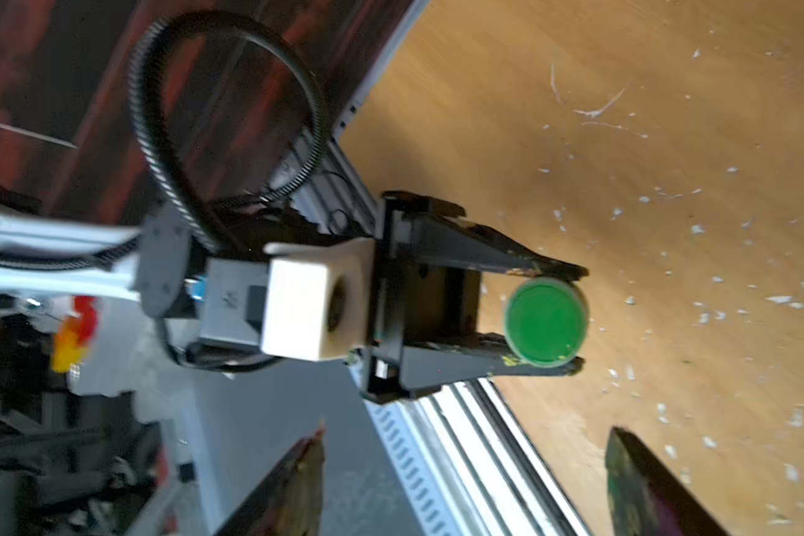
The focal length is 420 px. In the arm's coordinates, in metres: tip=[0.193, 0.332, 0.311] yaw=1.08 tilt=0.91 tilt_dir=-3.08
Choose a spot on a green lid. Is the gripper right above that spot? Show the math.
Green lid: pixel (548, 308)
Spot straight below the gripper: (664, 380)
Error right in the picture ≈ -0.004 m
Error up in the picture ≈ 0.037 m
Picture right, in the arm's axes = (cos(yaw), sin(yaw)) = (cos(1.08), sin(1.08)) = (0.471, 0.882)
Picture up, in the arm's axes = (-sin(yaw), cos(yaw)) = (-0.882, 0.471)
Move = error right · picture right + error up · picture up = -0.004 · (0.471, 0.882) + 0.037 · (-0.882, 0.471) = (-0.035, 0.014) m
Target = tip + move = (0.193, 0.332) + (-0.035, 0.014) = (0.158, 0.346) m
Length of the move = √((-0.035)² + 0.014²) = 0.038 m
Lined up (within 0.02 m)? 0.038 ≥ 0.02, so no
